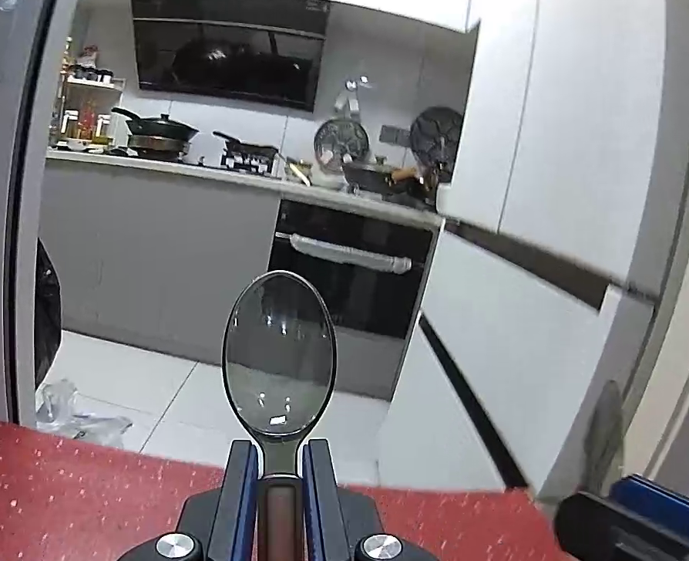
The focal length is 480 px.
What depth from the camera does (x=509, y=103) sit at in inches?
35.95

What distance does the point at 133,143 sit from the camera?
72.28 inches

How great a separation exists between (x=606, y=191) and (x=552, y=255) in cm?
14.6

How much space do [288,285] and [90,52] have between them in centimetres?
248.7

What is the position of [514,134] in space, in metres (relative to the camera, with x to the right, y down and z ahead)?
(0.338, -0.289, 0.866)

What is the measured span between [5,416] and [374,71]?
210.5cm

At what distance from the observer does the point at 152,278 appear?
5.818 feet

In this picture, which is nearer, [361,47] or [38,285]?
[38,285]

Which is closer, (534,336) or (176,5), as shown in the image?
(534,336)

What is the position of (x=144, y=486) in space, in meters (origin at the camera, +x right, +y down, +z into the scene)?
(-0.170, 0.176, 0.356)

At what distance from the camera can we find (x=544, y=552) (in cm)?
37.9

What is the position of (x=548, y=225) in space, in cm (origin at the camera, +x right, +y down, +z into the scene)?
(30.9, -8.7, 67.2)

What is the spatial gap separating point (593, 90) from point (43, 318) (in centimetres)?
96.6

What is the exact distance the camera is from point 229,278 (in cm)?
177.8

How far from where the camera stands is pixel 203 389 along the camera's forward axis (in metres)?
1.65

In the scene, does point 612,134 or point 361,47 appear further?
point 361,47

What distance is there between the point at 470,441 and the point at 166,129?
5.573 ft

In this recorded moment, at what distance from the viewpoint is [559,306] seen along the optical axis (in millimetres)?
599

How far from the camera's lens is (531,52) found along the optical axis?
81.1 centimetres

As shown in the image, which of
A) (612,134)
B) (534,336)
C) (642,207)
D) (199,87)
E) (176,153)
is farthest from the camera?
(199,87)

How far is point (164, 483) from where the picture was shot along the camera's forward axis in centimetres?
37.0

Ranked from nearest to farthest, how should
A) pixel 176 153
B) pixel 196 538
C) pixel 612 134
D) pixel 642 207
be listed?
1. pixel 196 538
2. pixel 642 207
3. pixel 612 134
4. pixel 176 153

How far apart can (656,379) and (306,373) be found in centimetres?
39.5
